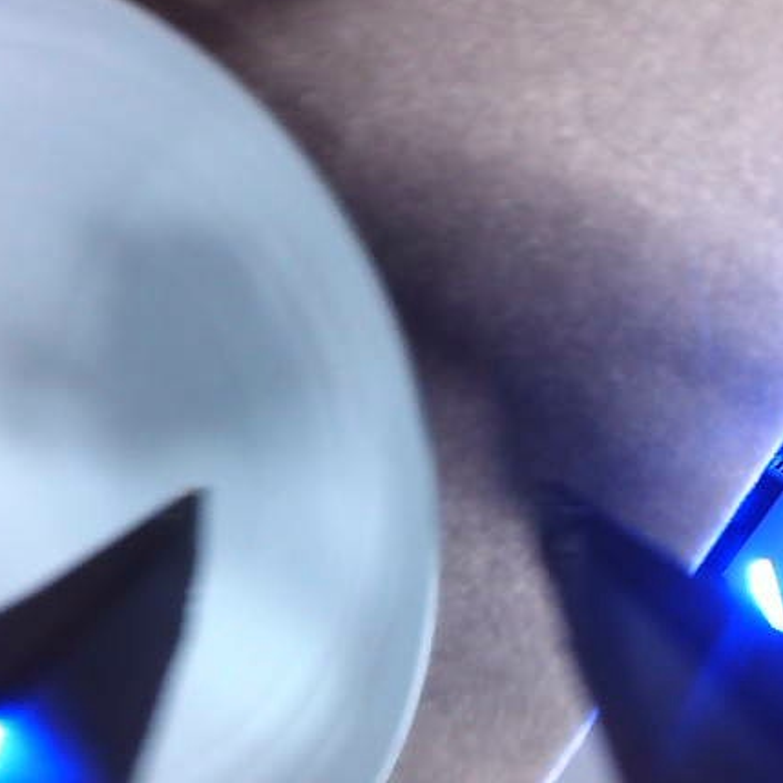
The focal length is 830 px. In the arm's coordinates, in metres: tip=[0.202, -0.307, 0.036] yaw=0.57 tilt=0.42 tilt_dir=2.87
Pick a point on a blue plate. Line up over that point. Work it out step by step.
Blue plate: at (50, 364)
Going straight down, the gripper lands at: (404, 487)
Offset right in the picture ~ -0.074 m
Offset up in the picture ~ 0.022 m
Picture right, in the arm's axes = (cos(yaw), sin(yaw)) = (cos(0.57), sin(0.57)) = (0.842, 0.540)
Picture up, in the arm's axes = (-sin(yaw), cos(yaw)) = (-0.540, 0.842)
Move = offset right * picture right + offset up * picture up = -0.074 * (0.842, 0.540) + 0.022 * (-0.540, 0.842) = (-0.074, -0.021) m
New position = tip + move = (0.202, -0.307) + (-0.074, -0.021) = (0.128, -0.328) m
Distance to move = sqrt((-0.074)**2 + (-0.021)**2) = 0.077 m
Already lined up (within 0.02 m)? 0.077 >= 0.02, so no
